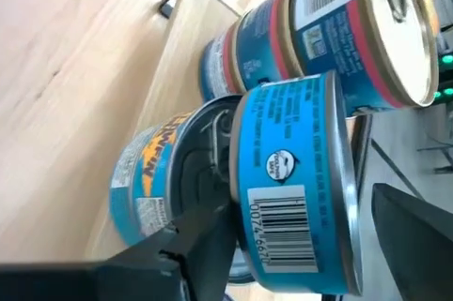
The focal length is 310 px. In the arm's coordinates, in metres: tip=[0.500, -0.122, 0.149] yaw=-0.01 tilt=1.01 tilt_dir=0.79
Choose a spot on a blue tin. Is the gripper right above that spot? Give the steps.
Blue tin: at (292, 183)
Going straight down, the gripper lands at: (125, 219)
Offset right in the image ≈ -0.020 m (as if seen from straight overhead; perspective puts the point's pixel right of the landing spot)
Offset up in the image ≈ 0.002 m
Image right, in the arm's axes = (cos(yaw), sin(yaw)) = (cos(-0.01), sin(-0.01)) = (1.000, -0.010)
Image up, in the arm's axes = (-sin(yaw), cos(yaw)) = (0.010, 1.000)
Move = offset right · image right + offset up · image up = -0.020 · (1.000, -0.010) + 0.002 · (0.010, 1.000) = (-0.020, 0.002) m
New position = tip + move = (0.500, -0.122) + (-0.020, 0.002) = (0.480, -0.120) m
Distance to move = √((-0.020)² + 0.002²) = 0.02010 m
Lined up (within 0.02 m)? 0.02010 ≥ 0.02, so no
